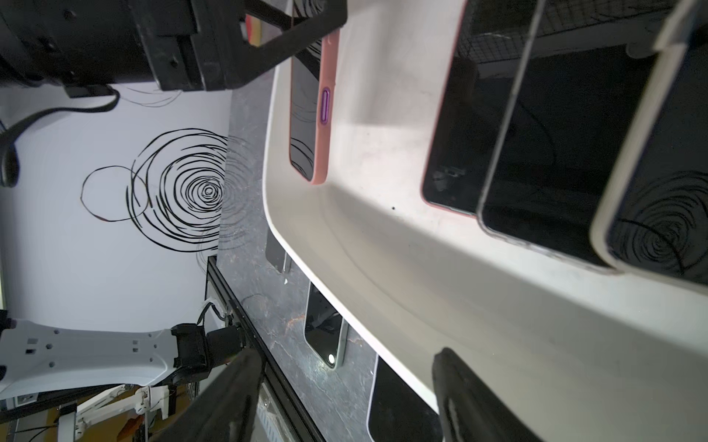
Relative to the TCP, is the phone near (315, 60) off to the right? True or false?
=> false
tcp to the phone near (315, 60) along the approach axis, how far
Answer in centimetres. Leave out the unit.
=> 11.5
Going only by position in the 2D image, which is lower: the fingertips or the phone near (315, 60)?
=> the fingertips
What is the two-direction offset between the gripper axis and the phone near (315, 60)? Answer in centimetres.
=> 2.1 to the left; 10.2 up
